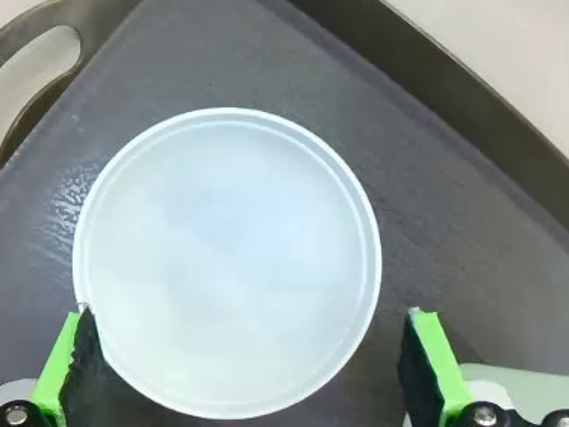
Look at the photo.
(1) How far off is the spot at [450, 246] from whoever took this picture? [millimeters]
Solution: around 274 mm
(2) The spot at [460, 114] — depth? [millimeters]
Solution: around 274 mm
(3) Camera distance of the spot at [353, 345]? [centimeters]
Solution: around 20.3 cm
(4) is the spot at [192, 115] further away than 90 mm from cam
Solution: yes
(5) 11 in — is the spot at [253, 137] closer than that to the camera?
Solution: yes
